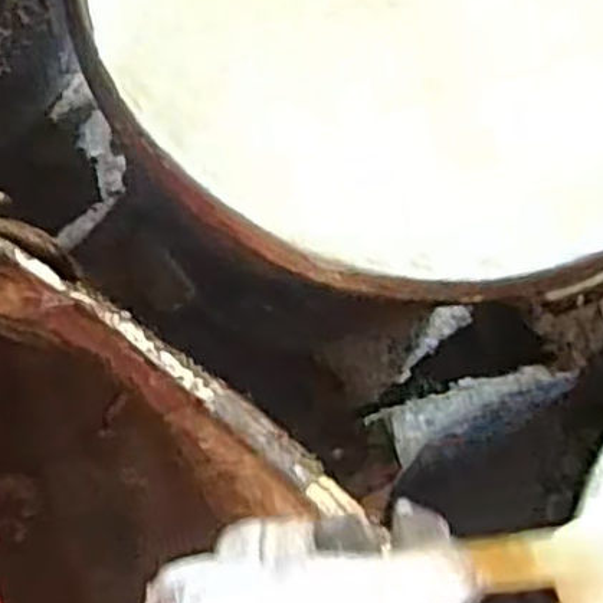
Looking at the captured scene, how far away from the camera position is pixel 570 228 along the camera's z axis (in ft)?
1.605

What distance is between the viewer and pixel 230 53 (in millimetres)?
480

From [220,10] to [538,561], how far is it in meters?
0.300

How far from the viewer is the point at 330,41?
0.490 meters

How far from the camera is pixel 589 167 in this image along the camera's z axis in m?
0.496

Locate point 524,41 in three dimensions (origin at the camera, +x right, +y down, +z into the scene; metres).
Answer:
(0.117, -0.138, 0.503)

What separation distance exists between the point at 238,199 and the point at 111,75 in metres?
0.091

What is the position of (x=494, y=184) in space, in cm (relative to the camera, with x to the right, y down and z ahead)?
(9.7, -6.0, 49.0)

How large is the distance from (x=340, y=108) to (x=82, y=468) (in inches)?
34.46

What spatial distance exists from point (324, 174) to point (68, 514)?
33.93 inches

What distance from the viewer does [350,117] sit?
48.9 centimetres

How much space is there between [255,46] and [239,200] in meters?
0.082

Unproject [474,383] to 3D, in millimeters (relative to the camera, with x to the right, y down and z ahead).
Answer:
(171, 78, 1004)

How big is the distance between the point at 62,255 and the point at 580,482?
30.5 cm

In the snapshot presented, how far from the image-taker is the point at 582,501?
0.465m

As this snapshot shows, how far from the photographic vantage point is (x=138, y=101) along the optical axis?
470 millimetres

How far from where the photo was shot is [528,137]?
1.631 feet

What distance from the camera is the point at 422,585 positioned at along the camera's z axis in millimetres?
413
